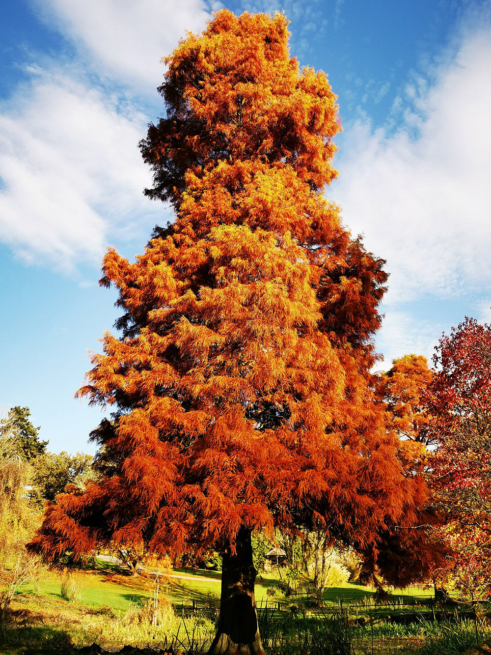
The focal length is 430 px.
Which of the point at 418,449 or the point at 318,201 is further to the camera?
the point at 418,449

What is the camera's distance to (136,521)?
6.25 meters

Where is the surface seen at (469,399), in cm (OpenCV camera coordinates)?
(484, 156, 925)

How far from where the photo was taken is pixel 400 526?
6.65 meters

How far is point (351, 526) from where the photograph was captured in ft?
21.0

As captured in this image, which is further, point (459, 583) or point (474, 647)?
point (459, 583)

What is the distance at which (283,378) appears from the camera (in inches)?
262

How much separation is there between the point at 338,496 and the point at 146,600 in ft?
46.2

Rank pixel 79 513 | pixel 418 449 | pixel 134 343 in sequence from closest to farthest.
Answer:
pixel 79 513 → pixel 134 343 → pixel 418 449

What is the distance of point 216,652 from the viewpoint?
688 cm

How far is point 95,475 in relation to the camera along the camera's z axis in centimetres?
3456

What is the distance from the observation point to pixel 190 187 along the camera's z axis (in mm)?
9625

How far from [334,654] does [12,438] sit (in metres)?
27.8

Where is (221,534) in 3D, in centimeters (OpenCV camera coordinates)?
(-32, 276, 570)

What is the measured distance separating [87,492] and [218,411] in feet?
8.10

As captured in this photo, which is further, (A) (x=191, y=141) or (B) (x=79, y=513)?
(A) (x=191, y=141)

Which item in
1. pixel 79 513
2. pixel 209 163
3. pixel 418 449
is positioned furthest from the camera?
pixel 418 449

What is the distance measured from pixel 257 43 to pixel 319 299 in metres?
6.72

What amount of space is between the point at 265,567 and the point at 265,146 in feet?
124

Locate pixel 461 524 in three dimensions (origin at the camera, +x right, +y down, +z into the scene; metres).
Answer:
(4.56, 4.15, 9.03)

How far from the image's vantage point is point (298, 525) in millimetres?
7383

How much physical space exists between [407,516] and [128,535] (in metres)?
4.18

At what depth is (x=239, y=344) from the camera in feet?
22.7
